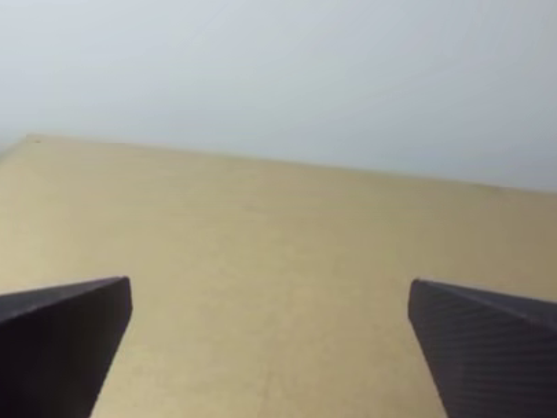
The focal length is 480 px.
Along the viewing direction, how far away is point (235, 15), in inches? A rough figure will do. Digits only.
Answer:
24
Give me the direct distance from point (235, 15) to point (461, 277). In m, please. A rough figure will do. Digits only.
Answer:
0.45
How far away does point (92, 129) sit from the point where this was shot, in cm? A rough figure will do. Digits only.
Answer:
67
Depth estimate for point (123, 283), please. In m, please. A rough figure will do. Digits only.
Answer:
0.10
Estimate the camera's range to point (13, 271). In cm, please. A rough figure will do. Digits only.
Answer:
28
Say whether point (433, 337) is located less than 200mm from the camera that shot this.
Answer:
yep
